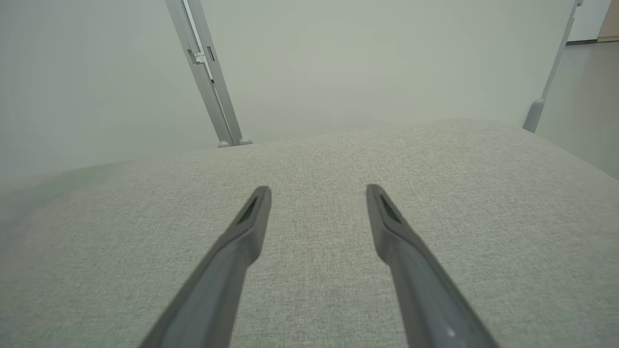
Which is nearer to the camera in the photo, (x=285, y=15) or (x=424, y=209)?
(x=424, y=209)

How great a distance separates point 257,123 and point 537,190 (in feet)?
2.101

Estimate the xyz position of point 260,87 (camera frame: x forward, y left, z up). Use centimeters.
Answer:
(65.7, 13.3, 23.7)

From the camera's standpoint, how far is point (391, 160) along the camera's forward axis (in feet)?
0.990

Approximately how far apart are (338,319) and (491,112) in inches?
32.89

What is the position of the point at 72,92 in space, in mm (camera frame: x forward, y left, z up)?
(633, 656, 225)

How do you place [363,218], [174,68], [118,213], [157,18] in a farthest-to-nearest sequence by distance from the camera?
1. [174,68]
2. [157,18]
3. [118,213]
4. [363,218]

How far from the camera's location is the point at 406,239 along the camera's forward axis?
0.250 ft

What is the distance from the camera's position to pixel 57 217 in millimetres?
289

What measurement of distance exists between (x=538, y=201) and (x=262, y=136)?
649 millimetres

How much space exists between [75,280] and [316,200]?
0.233 meters

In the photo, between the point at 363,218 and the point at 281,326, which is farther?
the point at 363,218

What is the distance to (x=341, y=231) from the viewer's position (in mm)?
214

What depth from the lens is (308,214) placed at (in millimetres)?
236

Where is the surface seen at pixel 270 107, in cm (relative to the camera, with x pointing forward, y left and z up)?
(69.0, 11.2, 19.0)

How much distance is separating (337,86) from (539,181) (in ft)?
1.698

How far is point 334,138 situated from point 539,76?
724 millimetres

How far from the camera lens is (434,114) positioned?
2.367 ft

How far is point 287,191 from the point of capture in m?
0.270

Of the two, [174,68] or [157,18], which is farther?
[174,68]

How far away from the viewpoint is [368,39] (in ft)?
1.972

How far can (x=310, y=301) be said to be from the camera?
0.551 feet

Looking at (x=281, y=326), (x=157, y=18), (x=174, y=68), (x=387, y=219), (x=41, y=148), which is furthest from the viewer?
(x=41, y=148)
